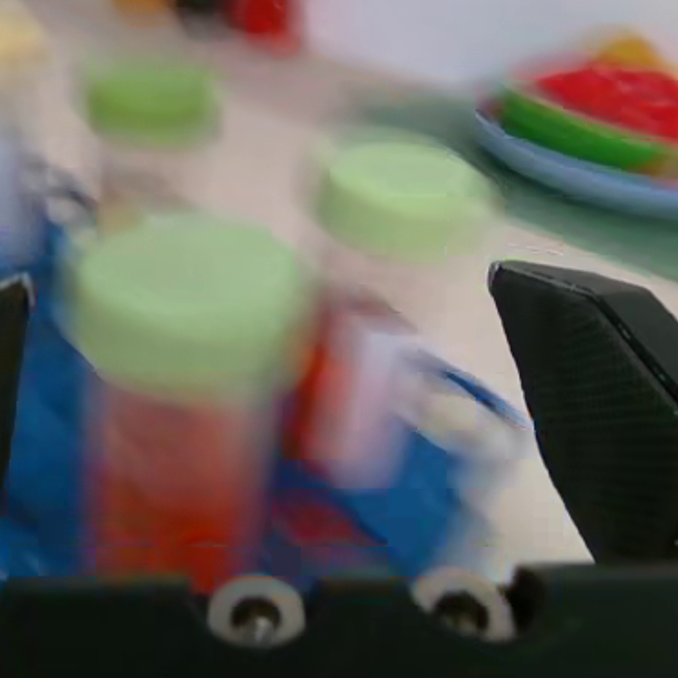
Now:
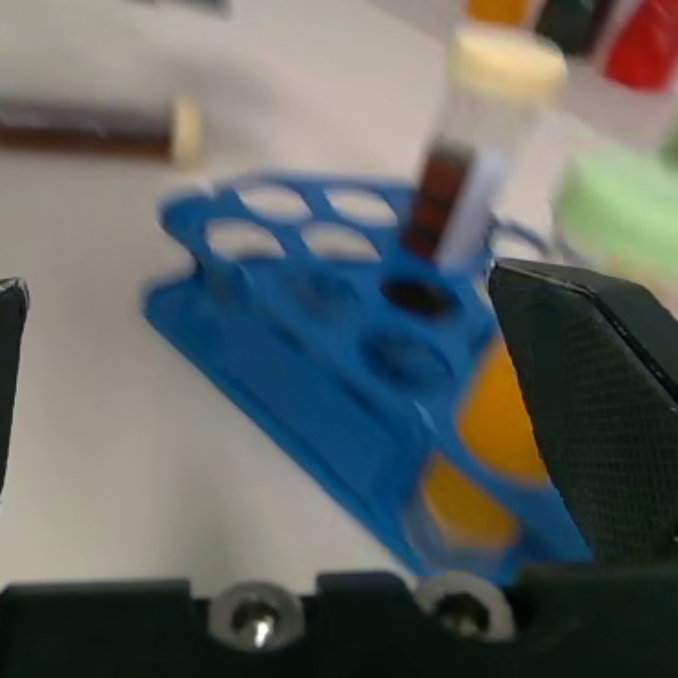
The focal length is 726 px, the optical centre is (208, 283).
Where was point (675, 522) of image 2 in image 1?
on the gripper
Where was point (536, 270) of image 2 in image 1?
on the gripper
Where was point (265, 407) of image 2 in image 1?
out of view
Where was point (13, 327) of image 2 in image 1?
on the gripper
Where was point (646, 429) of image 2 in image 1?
on the gripper
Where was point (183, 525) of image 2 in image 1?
out of view
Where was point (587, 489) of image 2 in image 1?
on the gripper
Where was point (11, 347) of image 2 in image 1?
on the gripper
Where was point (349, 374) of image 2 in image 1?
out of view
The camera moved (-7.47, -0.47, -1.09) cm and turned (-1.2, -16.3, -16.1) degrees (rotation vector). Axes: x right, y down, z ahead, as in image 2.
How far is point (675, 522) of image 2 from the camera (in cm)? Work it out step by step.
In image 1: it moves with the camera, so can't triangulate
Depth ≈ 6.5 cm
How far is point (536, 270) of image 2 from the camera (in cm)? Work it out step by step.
In image 1: it moves with the camera, so can't triangulate
Depth ≈ 9.2 cm
